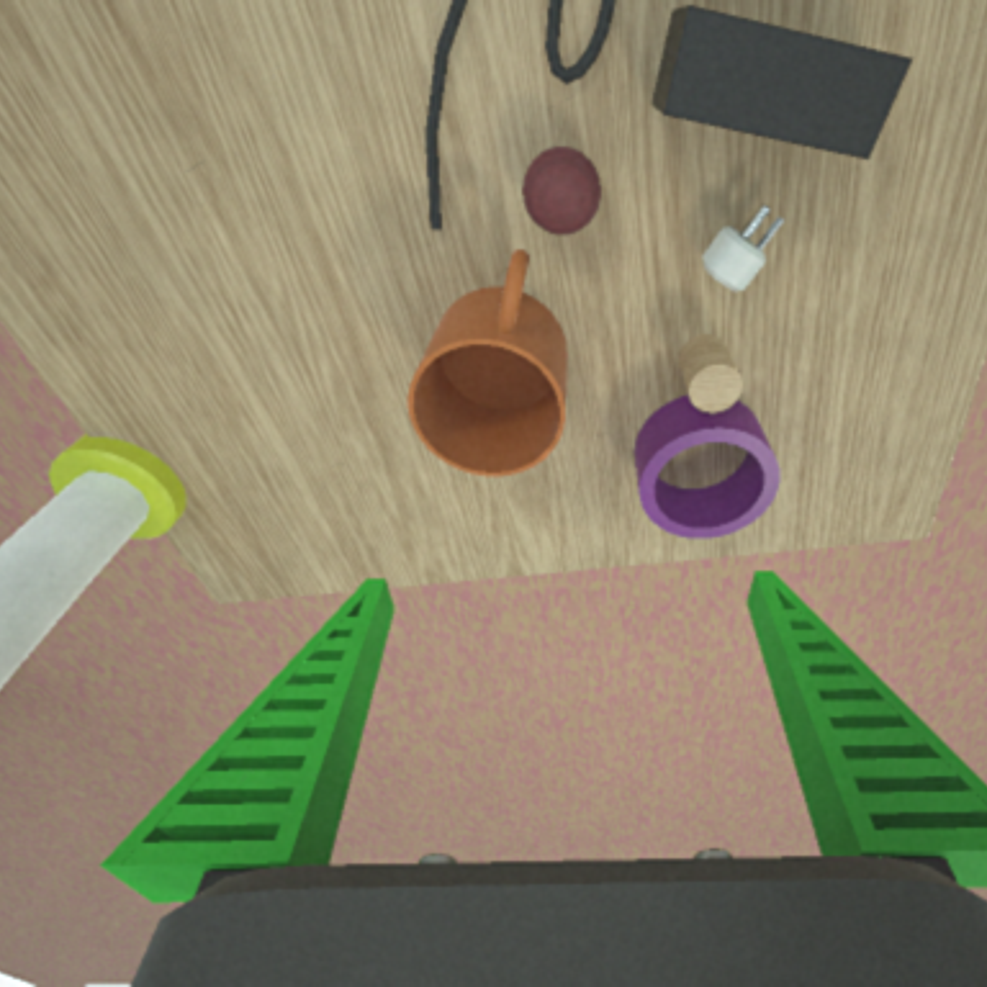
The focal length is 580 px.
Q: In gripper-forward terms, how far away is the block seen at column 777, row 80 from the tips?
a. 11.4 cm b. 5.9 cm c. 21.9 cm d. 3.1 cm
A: c
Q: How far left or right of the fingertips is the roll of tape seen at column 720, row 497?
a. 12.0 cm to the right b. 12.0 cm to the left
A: a
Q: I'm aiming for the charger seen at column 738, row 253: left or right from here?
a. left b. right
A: b
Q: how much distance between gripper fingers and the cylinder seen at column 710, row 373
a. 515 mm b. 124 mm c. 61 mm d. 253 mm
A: d
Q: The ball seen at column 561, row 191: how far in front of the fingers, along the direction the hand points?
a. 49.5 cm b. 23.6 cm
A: b
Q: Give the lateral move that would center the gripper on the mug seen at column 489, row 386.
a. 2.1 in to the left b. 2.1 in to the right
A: a
